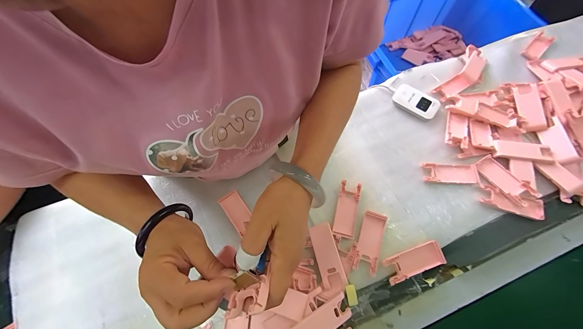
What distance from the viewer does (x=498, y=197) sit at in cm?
45.5

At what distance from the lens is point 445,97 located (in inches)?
21.40

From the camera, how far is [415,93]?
1.792 feet

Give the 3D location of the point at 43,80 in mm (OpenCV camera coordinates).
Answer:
(-176, -59, 173)

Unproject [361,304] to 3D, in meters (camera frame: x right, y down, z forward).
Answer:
(0.115, 0.229, 0.401)

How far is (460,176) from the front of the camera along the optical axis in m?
0.474

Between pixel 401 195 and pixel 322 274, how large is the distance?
0.687 ft

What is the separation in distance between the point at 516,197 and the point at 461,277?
18.0cm

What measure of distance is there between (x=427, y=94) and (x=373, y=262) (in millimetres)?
385

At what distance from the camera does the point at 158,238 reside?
24.0 centimetres

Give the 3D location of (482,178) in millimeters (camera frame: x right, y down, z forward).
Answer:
(367, 27, 471)

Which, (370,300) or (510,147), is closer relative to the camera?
(370,300)

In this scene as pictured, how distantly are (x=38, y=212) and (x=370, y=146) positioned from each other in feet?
2.174

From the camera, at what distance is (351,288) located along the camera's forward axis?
0.399 m

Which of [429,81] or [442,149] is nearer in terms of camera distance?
[442,149]

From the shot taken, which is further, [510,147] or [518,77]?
[518,77]

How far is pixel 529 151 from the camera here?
1.567 ft

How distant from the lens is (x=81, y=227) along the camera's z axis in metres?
0.457

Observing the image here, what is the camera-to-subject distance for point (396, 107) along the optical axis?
55.3cm

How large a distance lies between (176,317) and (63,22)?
22.9 cm

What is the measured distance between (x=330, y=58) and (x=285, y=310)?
1.166ft

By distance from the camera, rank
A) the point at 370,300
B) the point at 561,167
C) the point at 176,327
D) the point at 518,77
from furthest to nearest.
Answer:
1. the point at 518,77
2. the point at 561,167
3. the point at 370,300
4. the point at 176,327

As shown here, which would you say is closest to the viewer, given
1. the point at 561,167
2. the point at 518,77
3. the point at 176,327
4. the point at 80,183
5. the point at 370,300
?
the point at 176,327
